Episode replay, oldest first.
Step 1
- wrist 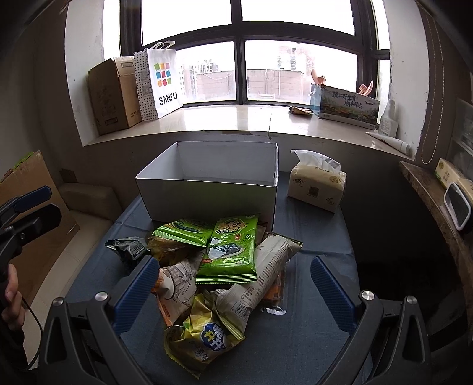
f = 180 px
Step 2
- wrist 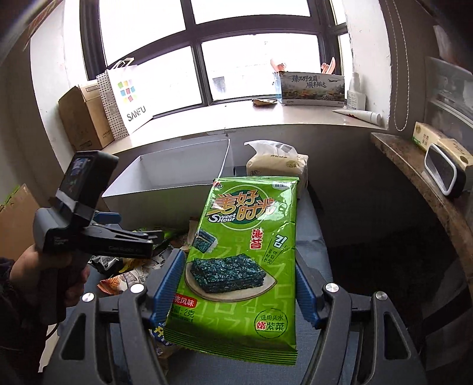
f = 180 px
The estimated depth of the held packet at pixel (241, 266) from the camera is 9.7 centimetres.
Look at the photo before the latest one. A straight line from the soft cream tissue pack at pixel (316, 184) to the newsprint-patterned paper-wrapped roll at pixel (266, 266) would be 25.2 centimetres long.
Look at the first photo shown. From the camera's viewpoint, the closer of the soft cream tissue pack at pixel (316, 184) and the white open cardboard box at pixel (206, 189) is the white open cardboard box.
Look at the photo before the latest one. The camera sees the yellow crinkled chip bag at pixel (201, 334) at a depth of 17.0 centimetres.
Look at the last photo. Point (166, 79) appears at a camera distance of 86.5 centimetres.
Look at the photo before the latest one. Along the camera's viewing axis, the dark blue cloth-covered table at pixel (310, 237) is 35.3 centimetres out.
